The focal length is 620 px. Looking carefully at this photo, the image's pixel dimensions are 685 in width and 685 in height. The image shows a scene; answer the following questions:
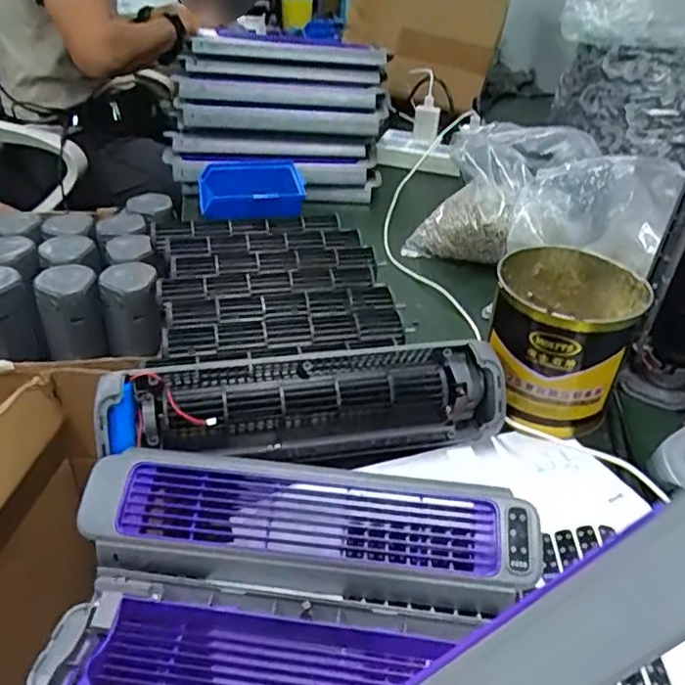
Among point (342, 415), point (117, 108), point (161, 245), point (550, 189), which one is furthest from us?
point (117, 108)

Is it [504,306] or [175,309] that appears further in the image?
[175,309]

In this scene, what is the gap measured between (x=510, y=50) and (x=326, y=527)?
1.38 meters

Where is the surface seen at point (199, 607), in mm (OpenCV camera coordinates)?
(-86, 158, 373)

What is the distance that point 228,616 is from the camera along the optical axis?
0.37 meters

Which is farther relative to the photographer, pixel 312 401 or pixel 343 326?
pixel 343 326

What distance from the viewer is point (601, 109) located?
32.47 inches

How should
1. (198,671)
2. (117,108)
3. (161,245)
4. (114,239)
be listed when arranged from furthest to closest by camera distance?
(117,108)
(114,239)
(161,245)
(198,671)

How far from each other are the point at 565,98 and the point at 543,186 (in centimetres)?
40.8

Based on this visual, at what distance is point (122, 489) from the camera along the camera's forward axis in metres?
0.41

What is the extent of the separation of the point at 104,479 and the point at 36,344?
0.49 meters

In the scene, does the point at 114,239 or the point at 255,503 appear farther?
the point at 114,239

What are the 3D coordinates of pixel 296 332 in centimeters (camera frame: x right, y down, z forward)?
(-4.2, -0.9, 56.5)

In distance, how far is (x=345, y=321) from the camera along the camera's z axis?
586 millimetres

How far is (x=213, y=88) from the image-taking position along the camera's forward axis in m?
0.75

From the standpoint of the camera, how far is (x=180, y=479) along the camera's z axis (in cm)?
41.9

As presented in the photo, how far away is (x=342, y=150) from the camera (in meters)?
0.82

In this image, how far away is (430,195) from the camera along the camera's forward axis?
87.8 centimetres

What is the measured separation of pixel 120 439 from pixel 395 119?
2.491ft

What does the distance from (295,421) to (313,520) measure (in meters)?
0.10

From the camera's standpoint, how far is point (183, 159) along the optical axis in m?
0.78

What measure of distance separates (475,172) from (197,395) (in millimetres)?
461

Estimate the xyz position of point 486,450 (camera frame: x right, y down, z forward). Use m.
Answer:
(0.121, 0.091, 0.523)
